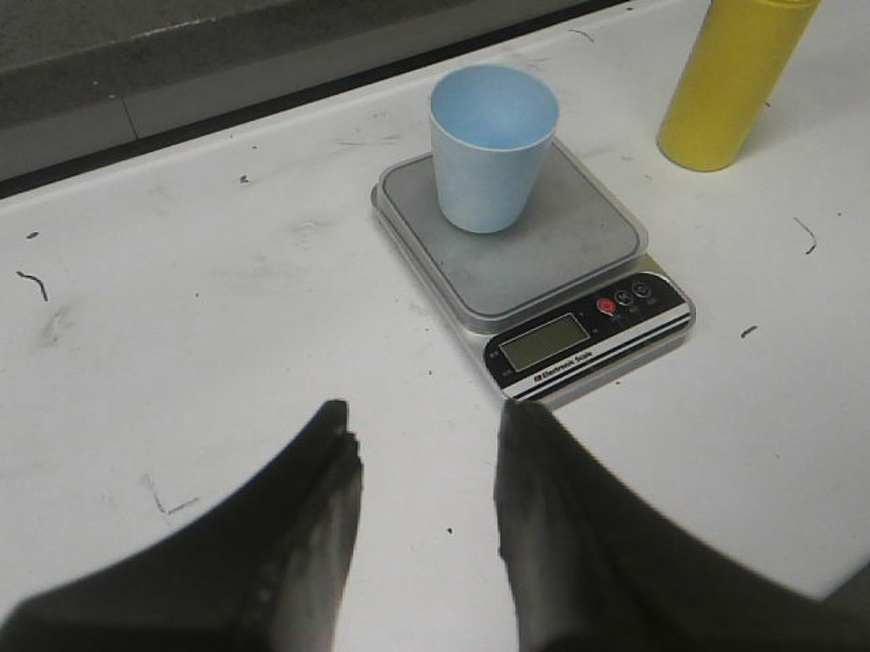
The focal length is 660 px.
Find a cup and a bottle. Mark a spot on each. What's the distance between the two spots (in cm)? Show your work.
Cup: pixel (494, 114), depth ≈ 42.2 cm
Bottle: pixel (748, 40), depth ≈ 44.7 cm
Offset in the image plane ≈ 18.0 cm
Depth offset = 44.7 − 42.2 = 2.5 cm
Total distance = √(offset in the image plane² + depth offset²) = √(18.0² + 2.5²) = 18.2 cm
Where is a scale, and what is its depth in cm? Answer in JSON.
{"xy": [558, 302], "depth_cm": 42.2}
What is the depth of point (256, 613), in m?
0.063
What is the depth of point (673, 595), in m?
0.066
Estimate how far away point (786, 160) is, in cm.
54.8
